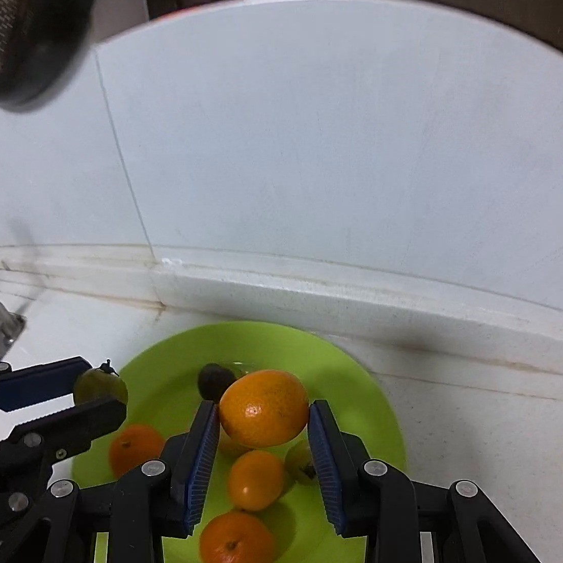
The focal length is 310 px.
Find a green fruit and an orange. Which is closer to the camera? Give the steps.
Green fruit: at (99, 382), depth ≈ 13.3 cm
Orange: at (265, 407), depth ≈ 10.9 cm
Comparison: 10.9 < 13.3
Answer: orange
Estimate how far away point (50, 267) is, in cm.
31.4
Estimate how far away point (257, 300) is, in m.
0.252
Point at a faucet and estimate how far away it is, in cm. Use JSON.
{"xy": [2, 322], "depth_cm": 29.0}
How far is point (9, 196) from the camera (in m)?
0.259
